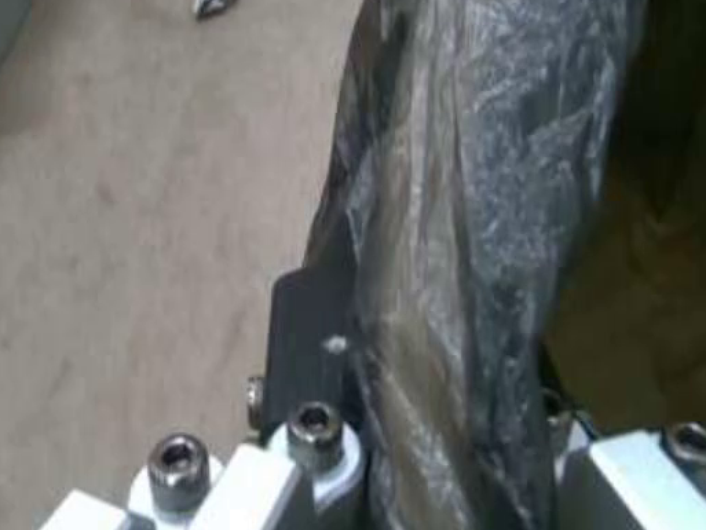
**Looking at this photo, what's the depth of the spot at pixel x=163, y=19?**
0.951 metres

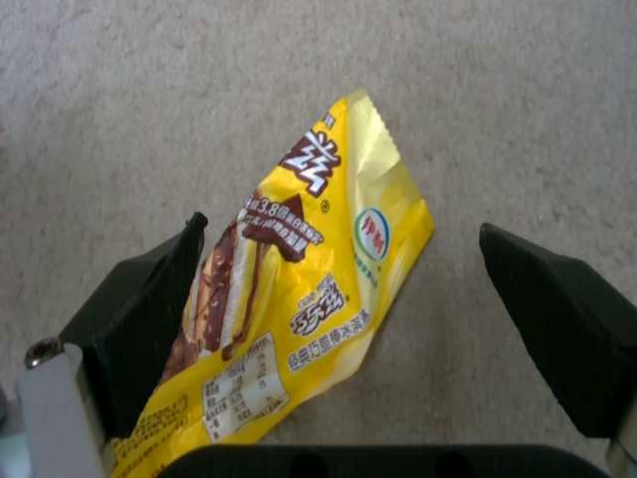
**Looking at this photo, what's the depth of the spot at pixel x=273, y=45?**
0.170 metres

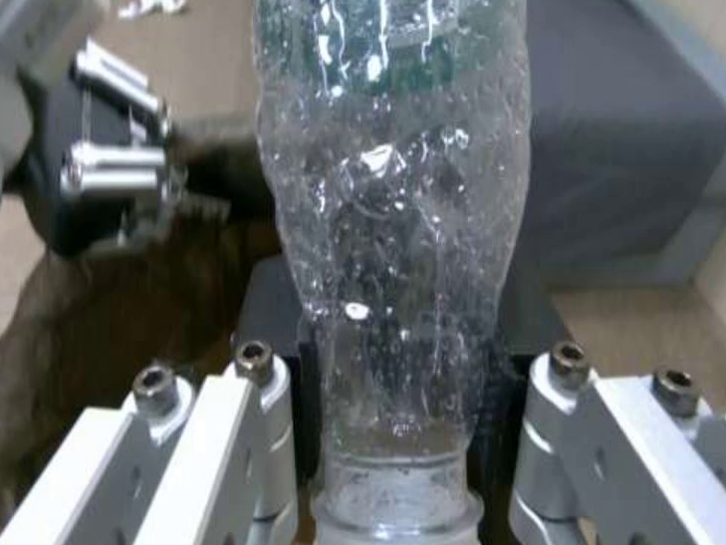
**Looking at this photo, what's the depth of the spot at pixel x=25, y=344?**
0.237 metres

